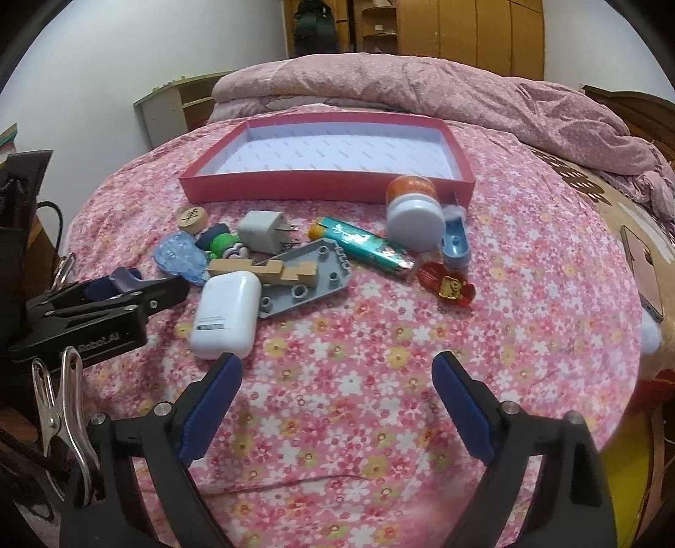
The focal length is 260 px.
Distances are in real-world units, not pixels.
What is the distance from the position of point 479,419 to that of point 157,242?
28.2 cm

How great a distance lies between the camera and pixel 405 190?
16.6 cm

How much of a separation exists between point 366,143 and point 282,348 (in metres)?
0.27

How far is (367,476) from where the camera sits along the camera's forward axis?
98mm

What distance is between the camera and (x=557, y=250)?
0.514 ft

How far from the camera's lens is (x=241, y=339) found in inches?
4.99

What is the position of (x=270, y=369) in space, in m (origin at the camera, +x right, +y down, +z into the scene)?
(-0.038, 0.048, 0.136)

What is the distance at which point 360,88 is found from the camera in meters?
0.60

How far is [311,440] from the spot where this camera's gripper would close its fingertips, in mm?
47

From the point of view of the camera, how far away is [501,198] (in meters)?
0.21

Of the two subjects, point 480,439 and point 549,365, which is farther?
point 549,365

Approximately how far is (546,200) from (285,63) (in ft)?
3.05

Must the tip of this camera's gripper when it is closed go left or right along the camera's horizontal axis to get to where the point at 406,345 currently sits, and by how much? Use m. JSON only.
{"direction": "right", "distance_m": 0.037}

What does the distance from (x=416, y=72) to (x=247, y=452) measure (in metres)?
0.91

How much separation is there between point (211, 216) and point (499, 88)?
80.2 centimetres

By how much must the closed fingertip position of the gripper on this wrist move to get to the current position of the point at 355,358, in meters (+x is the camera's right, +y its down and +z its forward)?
(0.008, 0.004, 0.009)

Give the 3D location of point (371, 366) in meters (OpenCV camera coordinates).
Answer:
(0.018, 0.045, 0.134)

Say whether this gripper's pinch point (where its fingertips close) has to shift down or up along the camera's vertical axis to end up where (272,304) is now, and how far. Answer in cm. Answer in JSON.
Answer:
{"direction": "up", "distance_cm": 2.4}

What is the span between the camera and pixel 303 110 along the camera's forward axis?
0.49 meters

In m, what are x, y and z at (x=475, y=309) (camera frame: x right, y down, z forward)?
(0.087, 0.017, 0.147)

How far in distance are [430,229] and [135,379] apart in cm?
22.7

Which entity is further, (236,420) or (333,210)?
(333,210)

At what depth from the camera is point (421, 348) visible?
138 millimetres

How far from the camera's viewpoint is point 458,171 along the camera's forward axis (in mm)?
219

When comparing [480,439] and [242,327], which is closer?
[480,439]

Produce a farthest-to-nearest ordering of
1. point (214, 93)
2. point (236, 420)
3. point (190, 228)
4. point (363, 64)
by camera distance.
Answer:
point (214, 93), point (363, 64), point (190, 228), point (236, 420)

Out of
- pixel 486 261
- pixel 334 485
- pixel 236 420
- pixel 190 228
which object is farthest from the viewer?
pixel 190 228
